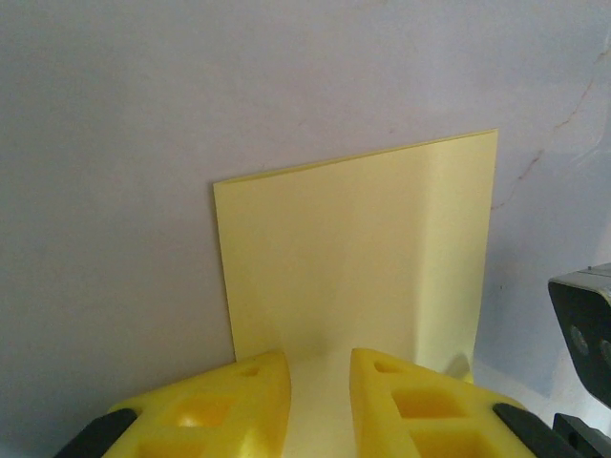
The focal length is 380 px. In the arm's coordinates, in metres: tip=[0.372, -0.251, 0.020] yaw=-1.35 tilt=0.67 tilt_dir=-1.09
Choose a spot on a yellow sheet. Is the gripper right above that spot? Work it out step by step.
Yellow sheet: pixel (359, 250)
Going straight down, the gripper lands at: (306, 363)
Offset right in the picture ≈ 0.017 m
Offset up in the picture ≈ 0.027 m
Picture right, in the arm's axes = (cos(yaw), sin(yaw)) = (cos(-1.35), sin(-1.35)) = (0.219, -0.976)
Picture up, in the arm's axes = (-sin(yaw), cos(yaw)) = (0.976, 0.219)
Move = offset right · picture right + offset up · picture up = 0.017 · (0.219, -0.976) + 0.027 · (0.976, 0.219) = (0.030, -0.011) m
Target = tip + move = (0.372, -0.251) + (0.030, -0.011) = (0.402, -0.262) m
Distance to move = √(0.030² + (-0.011)²) = 0.032 m
Lined up (within 0.02 m)? 0.032 ≥ 0.02, so no
